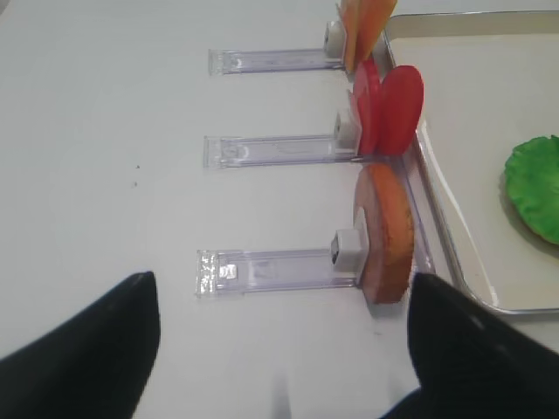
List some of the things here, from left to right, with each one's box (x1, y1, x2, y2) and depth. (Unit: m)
- clear plastic rail: [196, 249, 355, 297], 0.341 m
- clear plastic rail: [209, 49, 343, 75], 0.497 m
- orange toy cheese slice: [340, 0, 362, 74], 0.452 m
- red toy tomato slice: [353, 59, 381, 155], 0.356 m
- brown toy patty: [354, 163, 414, 304], 0.266 m
- orange toy cheese slice: [355, 0, 397, 67], 0.422 m
- red toy tomato slice: [376, 65, 424, 155], 0.358 m
- white tray: [385, 12, 559, 314], 0.469 m
- green toy lettuce: [505, 135, 559, 244], 0.376 m

